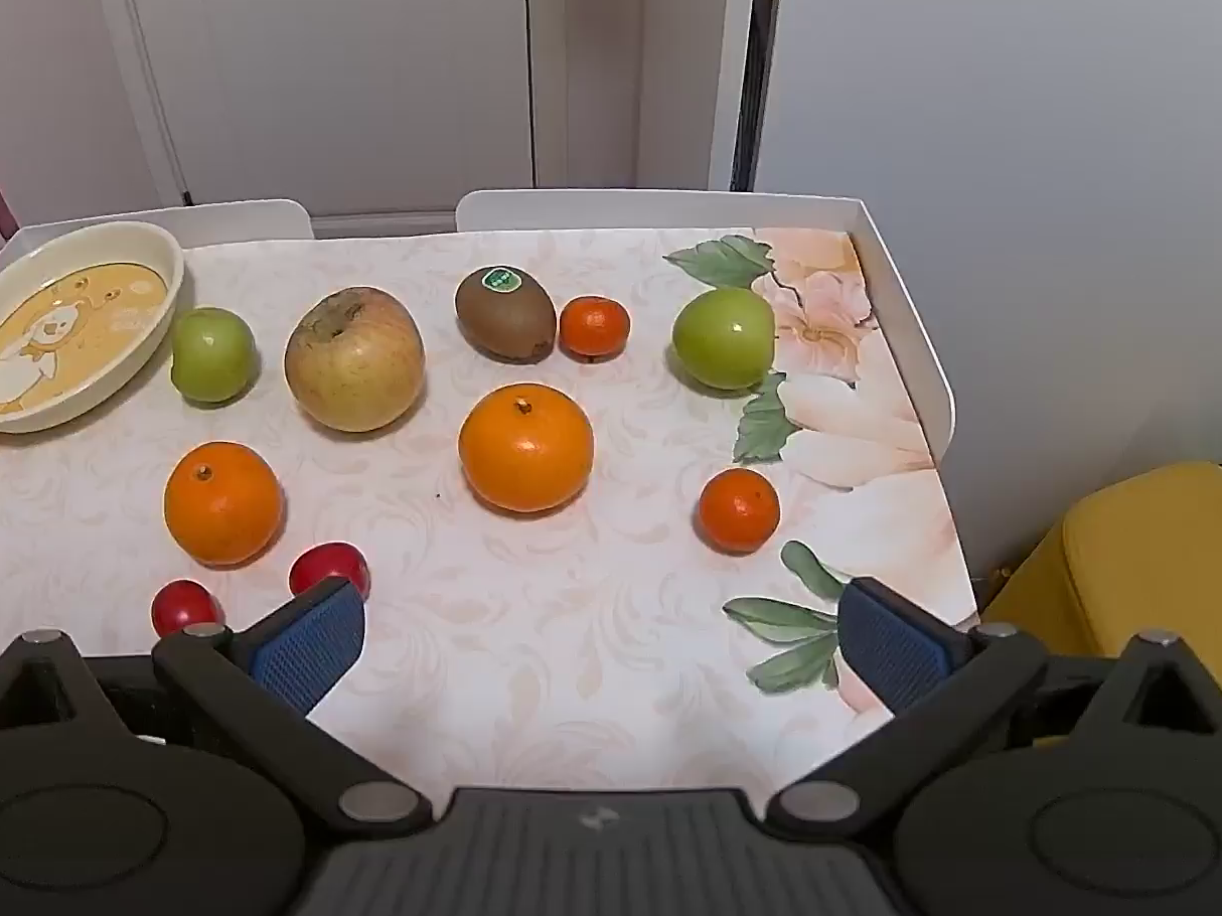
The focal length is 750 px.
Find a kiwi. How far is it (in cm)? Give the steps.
Pixel: (504, 312)
Edges: (456, 314), (556, 314)
Span in pixels = 556 - 456 = 100 px
True span ~ 5.6 cm
Distance = focal length * true span / span in pixels = 750 * 5.6 / 100 = 42.0 cm
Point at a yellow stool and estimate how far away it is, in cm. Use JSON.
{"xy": [1170, 549], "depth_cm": 71.1}
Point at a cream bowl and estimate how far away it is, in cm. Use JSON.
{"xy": [124, 240], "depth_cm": 47.0}
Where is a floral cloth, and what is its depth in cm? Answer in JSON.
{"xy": [566, 648], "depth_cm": 30.6}
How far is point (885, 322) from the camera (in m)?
0.436
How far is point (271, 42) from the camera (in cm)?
117.5
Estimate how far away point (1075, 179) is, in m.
0.545
